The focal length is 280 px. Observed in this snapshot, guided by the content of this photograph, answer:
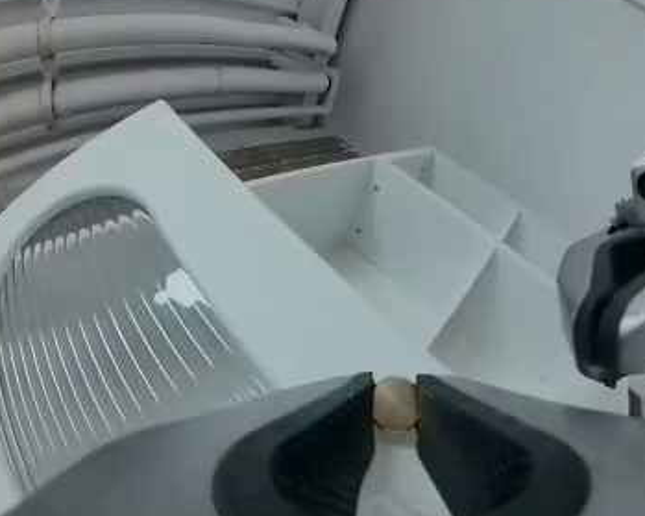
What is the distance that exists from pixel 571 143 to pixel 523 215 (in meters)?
0.404

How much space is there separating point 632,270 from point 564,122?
96.6 centimetres

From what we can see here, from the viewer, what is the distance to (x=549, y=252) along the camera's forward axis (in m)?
0.596

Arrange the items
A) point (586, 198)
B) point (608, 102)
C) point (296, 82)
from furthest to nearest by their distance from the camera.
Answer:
point (296, 82) > point (586, 198) > point (608, 102)

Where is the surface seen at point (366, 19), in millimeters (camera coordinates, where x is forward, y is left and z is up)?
(1026, -146, 1094)

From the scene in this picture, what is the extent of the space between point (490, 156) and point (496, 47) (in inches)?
16.45

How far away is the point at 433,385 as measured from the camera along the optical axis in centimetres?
10.1

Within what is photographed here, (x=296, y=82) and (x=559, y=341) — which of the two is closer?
(x=559, y=341)

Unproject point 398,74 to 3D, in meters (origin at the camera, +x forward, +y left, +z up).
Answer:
(1.038, -0.296, 0.798)

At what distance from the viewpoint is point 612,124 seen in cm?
53.3

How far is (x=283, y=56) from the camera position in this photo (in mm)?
1202

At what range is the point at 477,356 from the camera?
54.3 centimetres

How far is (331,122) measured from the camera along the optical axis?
141.8 cm

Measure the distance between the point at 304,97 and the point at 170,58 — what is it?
0.587 metres

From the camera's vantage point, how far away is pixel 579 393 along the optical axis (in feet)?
1.173

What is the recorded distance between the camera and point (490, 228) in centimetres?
69.4

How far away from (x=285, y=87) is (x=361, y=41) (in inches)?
19.37

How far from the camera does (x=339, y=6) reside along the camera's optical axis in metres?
1.020

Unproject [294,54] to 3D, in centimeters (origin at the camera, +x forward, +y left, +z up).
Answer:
(119.6, 17.9, 98.0)

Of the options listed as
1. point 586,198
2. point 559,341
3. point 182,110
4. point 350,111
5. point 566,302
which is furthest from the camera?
point 350,111

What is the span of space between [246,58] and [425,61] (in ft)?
2.781

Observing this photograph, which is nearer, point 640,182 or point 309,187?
point 640,182

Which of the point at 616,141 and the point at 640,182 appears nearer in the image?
the point at 640,182
